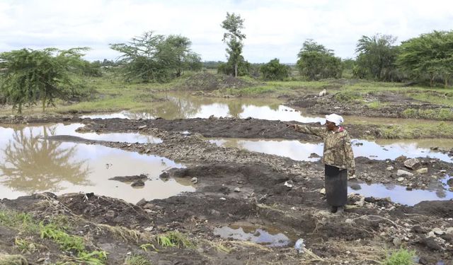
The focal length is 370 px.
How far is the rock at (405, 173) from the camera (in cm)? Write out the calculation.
Opposite edges: (396, 172), (413, 174)
Actual size ≈ 37.8 cm
Size in the image = √((413 - 396)² + (174 - 172)²) = 17 px
Depth = focal length × actual size / size in the image = 370 × 37.8 / 17 = 822.7 cm
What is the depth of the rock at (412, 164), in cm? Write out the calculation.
Opposite edges: (403, 163), (419, 163)
Actual size ≈ 39.3 cm
Size in the image = 419 - 403 = 16 px
Depth = focal length × actual size / size in the image = 370 × 39.3 / 16 = 908.8 cm
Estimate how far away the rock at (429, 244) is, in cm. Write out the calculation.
Opposite edges: (420, 238), (441, 249)
Actual size ≈ 30.6 cm
Size in the image = √((441 - 420)² + (249 - 238)²) = 24 px
Depth = focal length × actual size / size in the image = 370 × 30.6 / 24 = 471.8 cm
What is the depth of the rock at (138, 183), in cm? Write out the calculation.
Opposite edges: (131, 183), (144, 183)
Actual size ≈ 30.4 cm
Size in the image = 144 - 131 = 13 px
Depth = focal length × actual size / size in the image = 370 × 30.4 / 13 = 865.2 cm
